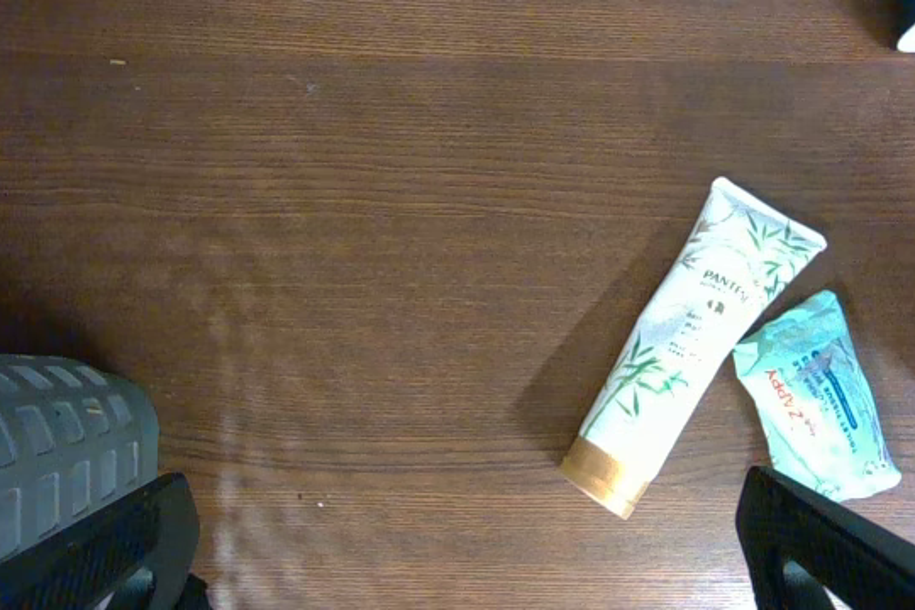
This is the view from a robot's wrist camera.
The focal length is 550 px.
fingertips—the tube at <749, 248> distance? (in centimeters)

Something like 29.9 cm.

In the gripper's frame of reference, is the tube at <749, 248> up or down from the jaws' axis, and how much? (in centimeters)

It's 4.2 cm down in the gripper's frame.

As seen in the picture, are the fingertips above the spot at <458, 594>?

Yes.

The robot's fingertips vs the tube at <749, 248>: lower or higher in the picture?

The robot's fingertips are lower in the picture.

